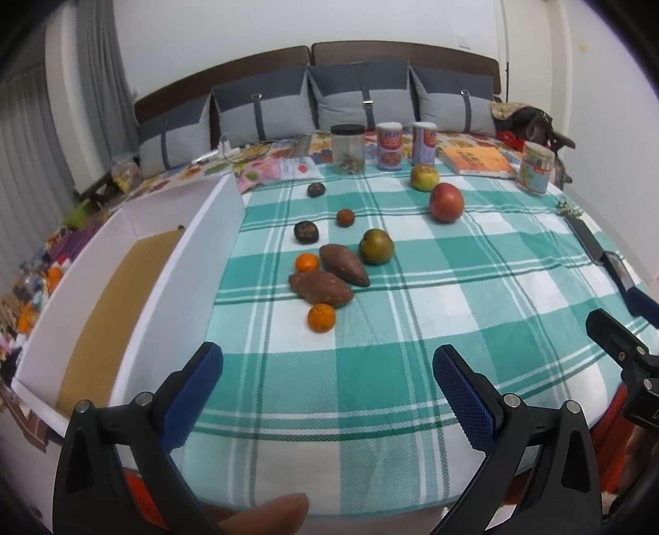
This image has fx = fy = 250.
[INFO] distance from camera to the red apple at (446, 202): 375 millimetres
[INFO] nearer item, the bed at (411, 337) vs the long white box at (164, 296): The long white box
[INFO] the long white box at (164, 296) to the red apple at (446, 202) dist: 418 millimetres
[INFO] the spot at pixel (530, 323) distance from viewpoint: 244 millimetres
